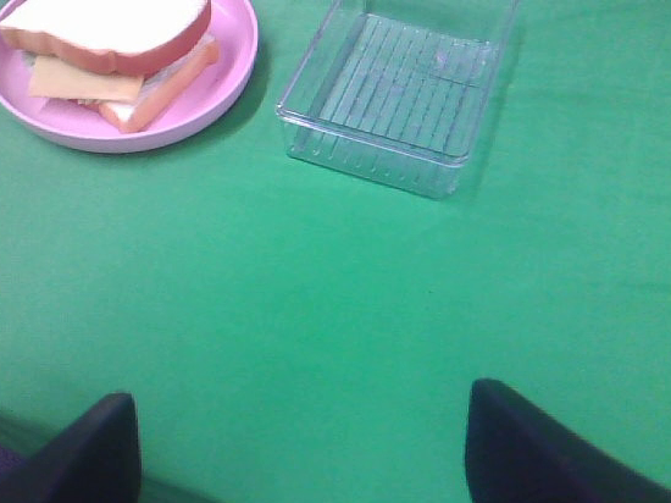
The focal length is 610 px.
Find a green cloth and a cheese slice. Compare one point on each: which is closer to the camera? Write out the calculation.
Green cloth: at (298, 318), depth ≈ 38.3 cm
Cheese slice: at (56, 78), depth ≈ 45.0 cm
Depths: 38.3 < 45.0
Closer: green cloth
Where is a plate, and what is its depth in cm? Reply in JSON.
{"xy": [65, 122], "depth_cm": 45.2}
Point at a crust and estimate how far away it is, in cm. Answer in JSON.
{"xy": [100, 61], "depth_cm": 42.4}
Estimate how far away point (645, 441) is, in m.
0.345
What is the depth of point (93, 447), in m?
0.096
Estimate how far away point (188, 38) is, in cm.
43.8
